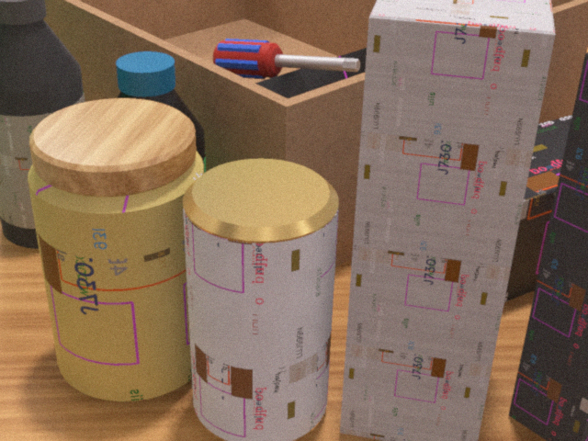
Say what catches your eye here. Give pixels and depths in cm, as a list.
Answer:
- jar [116,243]: 36.5 cm

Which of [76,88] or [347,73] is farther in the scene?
[347,73]

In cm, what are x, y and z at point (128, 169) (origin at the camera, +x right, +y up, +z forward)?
(-6.9, 2.1, 35.2)

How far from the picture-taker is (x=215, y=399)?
1.263 ft

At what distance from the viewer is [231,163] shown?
37.8 centimetres

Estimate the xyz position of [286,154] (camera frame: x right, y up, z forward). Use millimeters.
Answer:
(-4, 35, 451)

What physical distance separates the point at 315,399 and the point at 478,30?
187 millimetres

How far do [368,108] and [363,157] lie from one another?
0.02m

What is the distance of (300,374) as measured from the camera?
0.38 m

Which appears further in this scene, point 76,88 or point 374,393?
point 76,88

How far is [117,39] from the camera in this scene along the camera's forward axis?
543 millimetres

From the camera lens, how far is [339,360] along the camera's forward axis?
0.45m

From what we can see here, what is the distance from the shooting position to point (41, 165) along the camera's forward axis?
1.186 ft

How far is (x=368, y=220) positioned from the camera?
13.45 inches

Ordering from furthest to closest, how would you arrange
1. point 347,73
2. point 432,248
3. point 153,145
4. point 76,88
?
point 347,73, point 76,88, point 153,145, point 432,248

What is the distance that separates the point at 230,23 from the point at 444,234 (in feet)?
2.01

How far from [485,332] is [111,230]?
164 mm

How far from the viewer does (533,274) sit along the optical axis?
19.63 inches
